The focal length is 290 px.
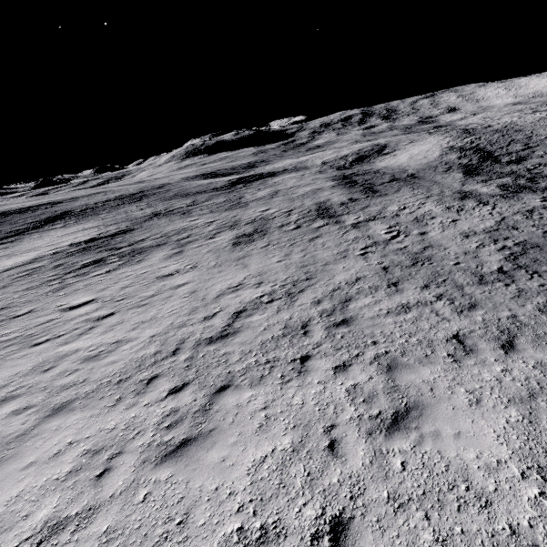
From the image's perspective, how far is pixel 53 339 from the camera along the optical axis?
37.5 feet

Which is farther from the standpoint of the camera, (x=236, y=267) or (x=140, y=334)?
(x=236, y=267)

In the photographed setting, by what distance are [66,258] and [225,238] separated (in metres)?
14.4

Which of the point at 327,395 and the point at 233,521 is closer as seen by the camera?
the point at 233,521

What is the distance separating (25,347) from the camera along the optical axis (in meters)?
11.2

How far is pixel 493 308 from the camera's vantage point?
8.87m

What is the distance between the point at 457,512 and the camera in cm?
376

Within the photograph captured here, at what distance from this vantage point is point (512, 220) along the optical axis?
17078mm

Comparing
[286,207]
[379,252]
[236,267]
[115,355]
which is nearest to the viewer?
[115,355]

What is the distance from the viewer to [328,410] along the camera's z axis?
19.2 ft

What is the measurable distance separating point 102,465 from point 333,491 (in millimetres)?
4207

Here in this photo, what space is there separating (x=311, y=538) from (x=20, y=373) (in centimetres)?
1019

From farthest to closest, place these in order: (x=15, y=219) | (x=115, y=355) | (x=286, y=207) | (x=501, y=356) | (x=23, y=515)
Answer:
(x=15, y=219) > (x=286, y=207) > (x=115, y=355) > (x=501, y=356) > (x=23, y=515)

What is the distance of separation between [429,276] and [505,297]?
276 cm

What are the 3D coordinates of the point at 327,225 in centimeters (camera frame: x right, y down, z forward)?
(408, -364, 2211)

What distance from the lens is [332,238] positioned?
62.7 ft

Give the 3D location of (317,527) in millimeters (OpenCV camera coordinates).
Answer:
(587, 3406, 3829)

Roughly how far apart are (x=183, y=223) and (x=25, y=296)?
15.8 meters

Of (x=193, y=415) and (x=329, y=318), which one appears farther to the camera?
(x=329, y=318)

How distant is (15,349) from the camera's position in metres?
11.1

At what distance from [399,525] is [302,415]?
238 cm

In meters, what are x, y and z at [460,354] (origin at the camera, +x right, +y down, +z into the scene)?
(4.57, 1.98, 7.02)

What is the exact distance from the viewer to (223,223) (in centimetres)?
2823
